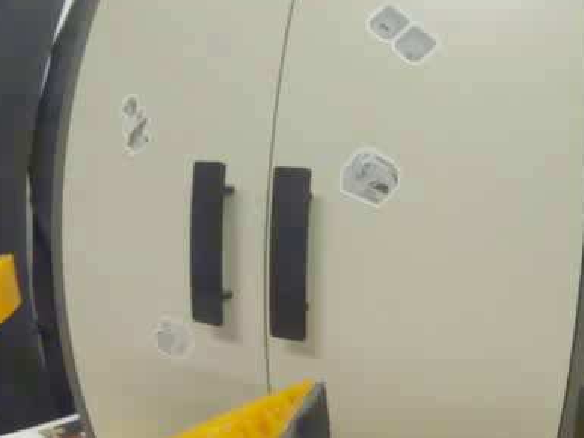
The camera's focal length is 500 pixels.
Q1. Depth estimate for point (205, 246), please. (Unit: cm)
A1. 38 centimeters

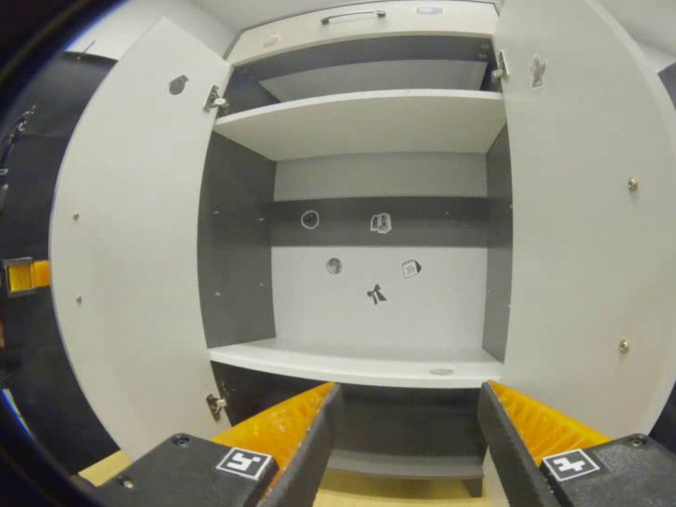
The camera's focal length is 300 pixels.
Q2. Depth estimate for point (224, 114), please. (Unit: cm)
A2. 46 centimeters

